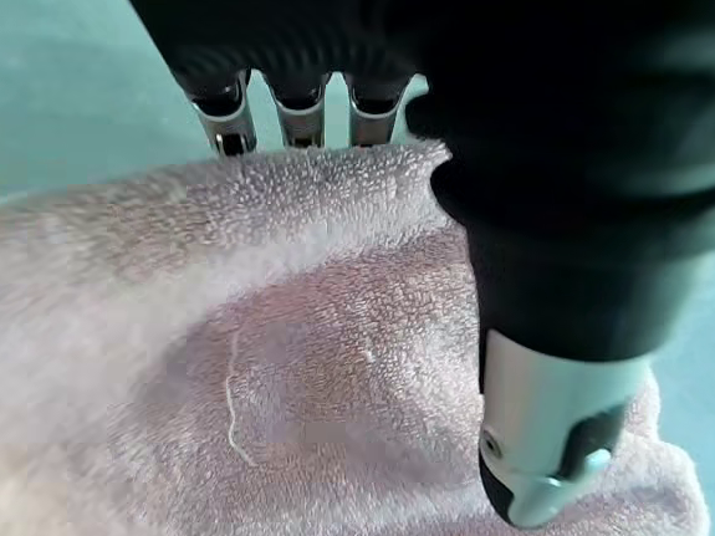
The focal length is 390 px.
[request] Could you tell me how far apart the spot at pixel <260, 31> and the spot at pixel <362, 311> really are?
[reply] 0.095 metres.
[request] Estimate the distance between the camera and the spot at pixel <362, 311>.
[reply] 0.143 metres.
[request] Please tell me the depth of the spot at pixel <260, 31> as seen from the camera.
[reply] 0.069 metres.
[request] How far does the spot at pixel <297, 494> lie from the point of view of this shot?
[reply] 0.136 metres.
